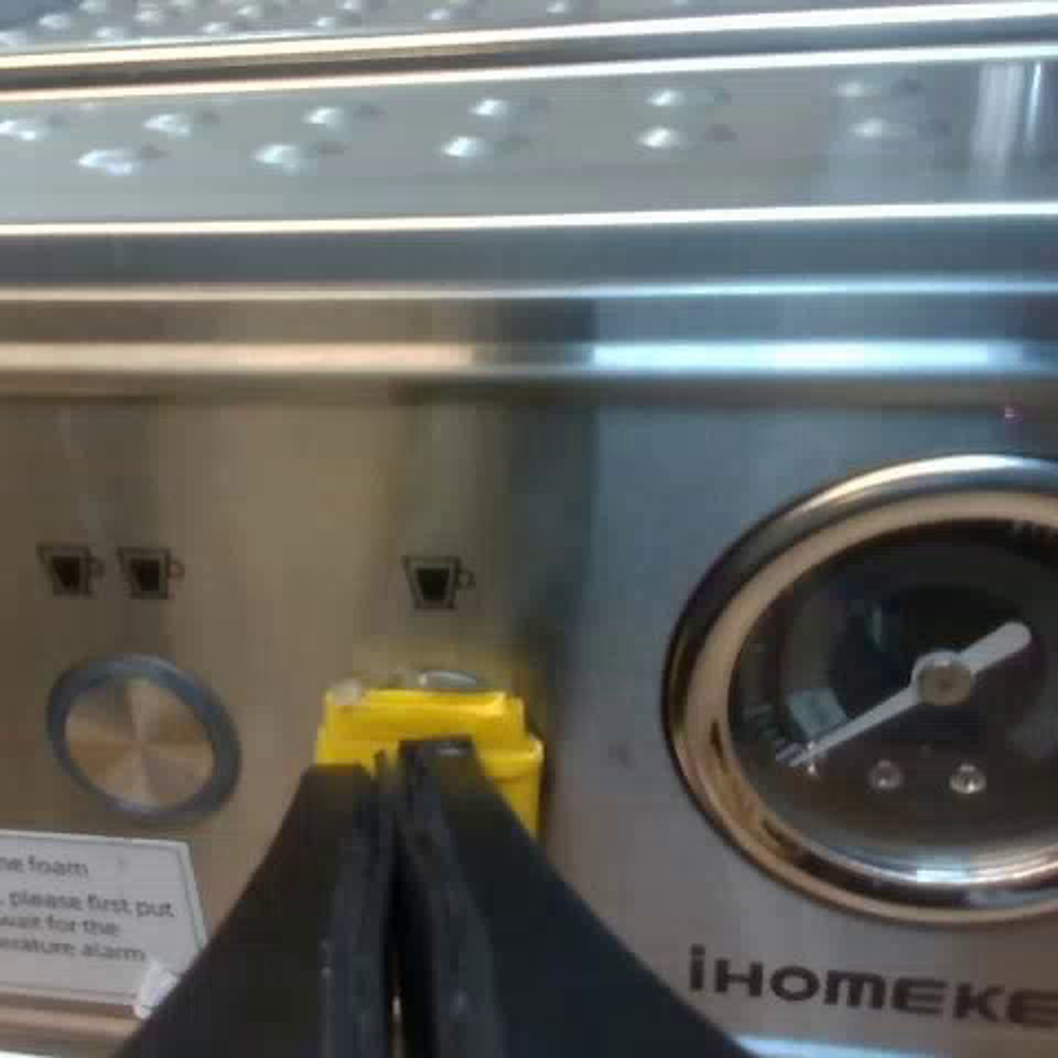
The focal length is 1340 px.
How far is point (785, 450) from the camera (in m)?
0.106
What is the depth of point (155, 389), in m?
0.114
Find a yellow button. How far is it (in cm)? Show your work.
Pixel: (468, 724)
Edge pixels: (325, 699), (542, 769)
Apparent size = sqrt((542 - 325)^2 + (769 - 699)^2) = 228 px
Physical size: about 2.0 cm
Distance from the camera = focal length * physical size / apparent size = 1340 * 2.0 / 228 = 11.8 cm
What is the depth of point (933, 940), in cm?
12.6
